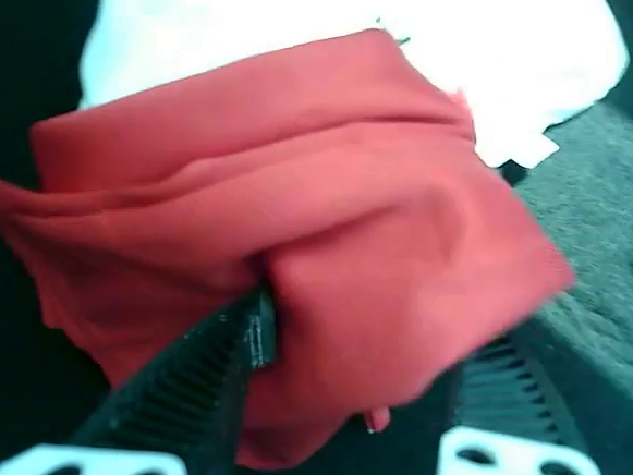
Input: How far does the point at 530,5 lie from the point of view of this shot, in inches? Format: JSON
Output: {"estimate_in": 8.8}
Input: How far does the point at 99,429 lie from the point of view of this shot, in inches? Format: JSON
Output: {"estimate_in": 3.2}
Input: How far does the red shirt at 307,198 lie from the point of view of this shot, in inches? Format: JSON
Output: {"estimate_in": 5.0}
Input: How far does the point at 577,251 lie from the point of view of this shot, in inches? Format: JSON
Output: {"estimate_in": 8.7}
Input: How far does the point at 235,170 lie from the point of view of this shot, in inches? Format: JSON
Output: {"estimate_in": 5.3}
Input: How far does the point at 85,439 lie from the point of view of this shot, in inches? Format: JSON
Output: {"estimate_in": 3.2}
